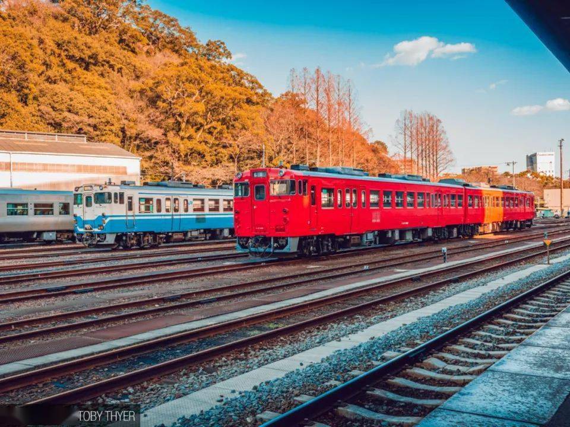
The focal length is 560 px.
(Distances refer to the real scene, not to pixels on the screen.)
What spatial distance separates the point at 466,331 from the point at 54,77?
5070 centimetres

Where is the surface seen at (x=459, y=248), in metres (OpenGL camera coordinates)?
(8.22, -1.64, -26.61)

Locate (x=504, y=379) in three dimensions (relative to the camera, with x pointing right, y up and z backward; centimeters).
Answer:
(234, -177, -600)

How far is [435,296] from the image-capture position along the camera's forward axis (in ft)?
41.7

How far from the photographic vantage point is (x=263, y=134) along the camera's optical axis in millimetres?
55616

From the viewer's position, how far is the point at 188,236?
31.4 m

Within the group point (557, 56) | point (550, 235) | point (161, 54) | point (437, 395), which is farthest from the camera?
point (161, 54)

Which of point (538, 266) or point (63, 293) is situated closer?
point (63, 293)

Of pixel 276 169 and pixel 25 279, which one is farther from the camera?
pixel 276 169

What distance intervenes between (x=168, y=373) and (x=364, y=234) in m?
17.4

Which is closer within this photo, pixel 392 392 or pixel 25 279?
pixel 392 392

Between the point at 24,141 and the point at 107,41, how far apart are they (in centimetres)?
2053

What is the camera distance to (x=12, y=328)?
9.61 meters

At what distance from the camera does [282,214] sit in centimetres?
1912

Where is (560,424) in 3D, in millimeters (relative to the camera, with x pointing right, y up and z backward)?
(2283, -1751, -4682)

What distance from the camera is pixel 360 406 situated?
5.49 metres

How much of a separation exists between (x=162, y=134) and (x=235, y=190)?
109ft

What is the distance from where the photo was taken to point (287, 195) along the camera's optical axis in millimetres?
19079

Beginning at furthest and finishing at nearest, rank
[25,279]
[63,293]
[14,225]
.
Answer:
[14,225]
[25,279]
[63,293]

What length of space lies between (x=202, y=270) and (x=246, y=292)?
4796mm

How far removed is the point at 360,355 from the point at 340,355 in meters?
0.26

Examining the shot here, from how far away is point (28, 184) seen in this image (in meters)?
42.9

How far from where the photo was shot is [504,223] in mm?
43353
